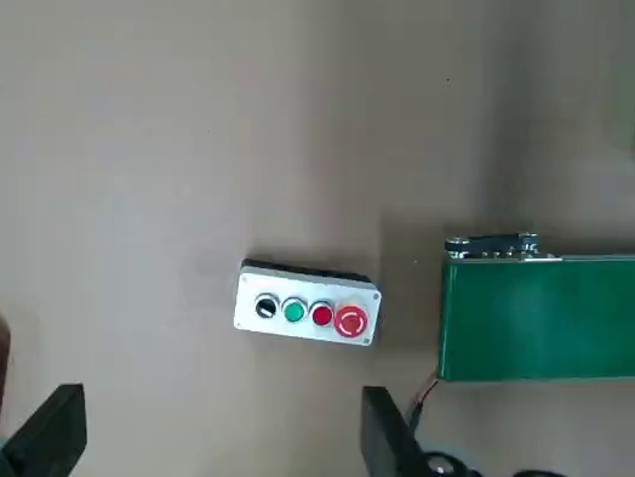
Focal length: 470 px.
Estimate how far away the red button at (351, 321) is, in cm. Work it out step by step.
Physical span: about 3.7 cm
Opposite edges: (351, 306), (351, 338)
Span in the image = 338 - 306 = 32 px
Depth = focal length * physical span / span in the image = 470 * 3.7 / 32 = 54.3 cm
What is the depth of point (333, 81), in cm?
57.3
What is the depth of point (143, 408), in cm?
66.5
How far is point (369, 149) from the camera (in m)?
0.590
